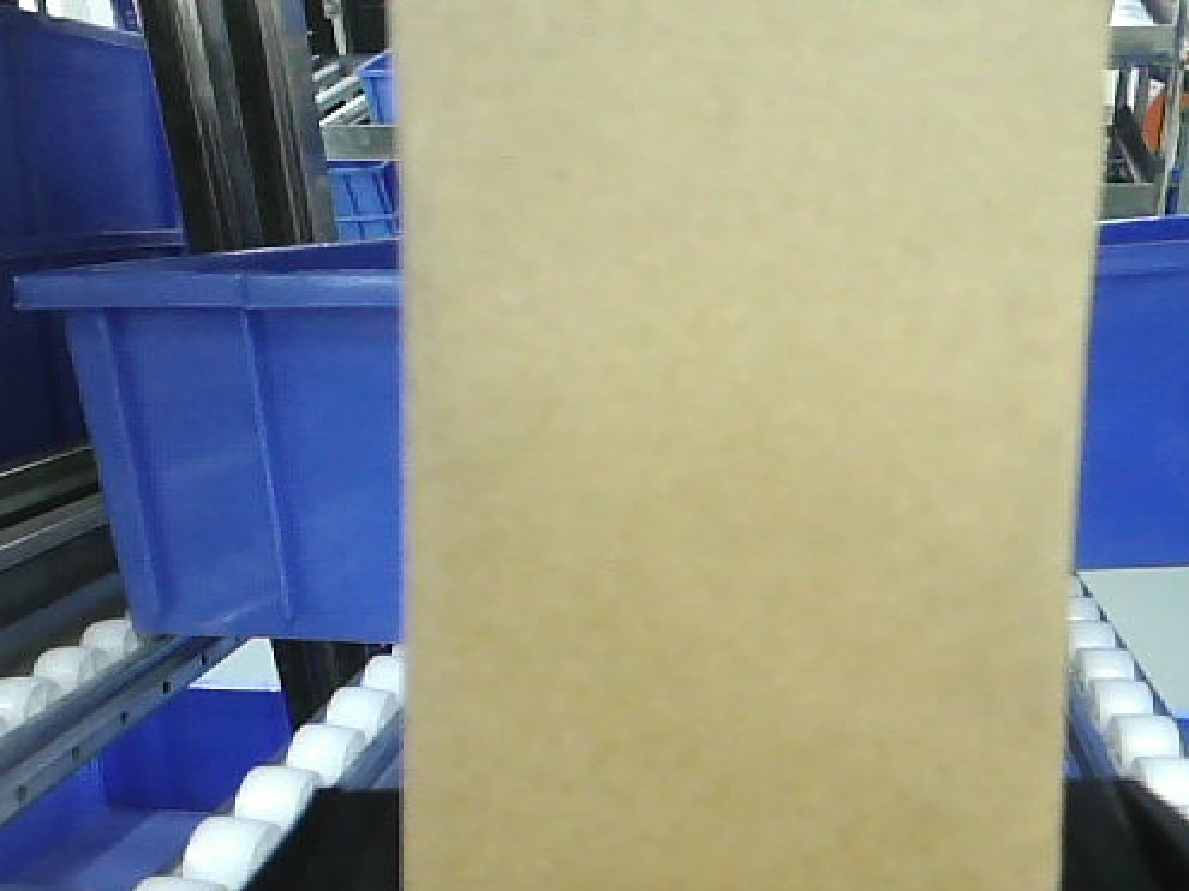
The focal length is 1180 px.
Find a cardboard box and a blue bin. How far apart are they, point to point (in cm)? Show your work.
Cardboard box: pixel (726, 481), depth ≈ 8.0 cm
Blue bin: pixel (231, 435), depth ≈ 53.7 cm
Offset across the image ≈ 22.0 cm
Depth offset = 53.7 − 8.0 = 45.7 cm
Straight-line distance = √(offset across the image² + depth offset²) = √(22.0² + 45.7²) = 50.7 cm
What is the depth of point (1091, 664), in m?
0.524
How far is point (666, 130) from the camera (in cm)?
7.9
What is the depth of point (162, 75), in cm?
81.3
